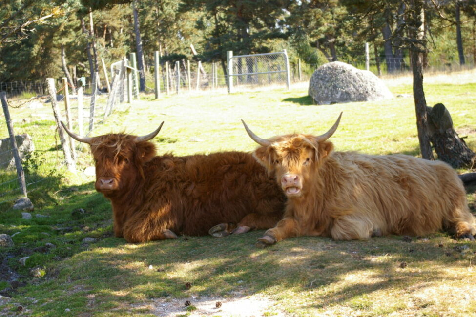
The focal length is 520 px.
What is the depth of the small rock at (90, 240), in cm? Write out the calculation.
Endpoints: (82, 240), (96, 240)
Actual span ≈ 20.0 cm
Span in pixels = 96 - 82 = 14 px
Depth = focal length * actual span / span in pixels = 520 * 20.0 / 14 = 742.9 cm
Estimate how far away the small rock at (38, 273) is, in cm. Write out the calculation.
Endpoints: (30, 272), (46, 272)
Actual span ≈ 17.4 cm
Span in pixels = 46 - 30 = 16 px
Depth = focal length * actual span / span in pixels = 520 * 17.4 / 16 = 565.5 cm
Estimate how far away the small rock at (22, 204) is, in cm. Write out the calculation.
Endpoints: (13, 206), (33, 206)
Actual span ≈ 35.7 cm
Span in pixels = 33 - 13 = 20 px
Depth = focal length * actual span / span in pixels = 520 * 35.7 / 20 = 928.2 cm
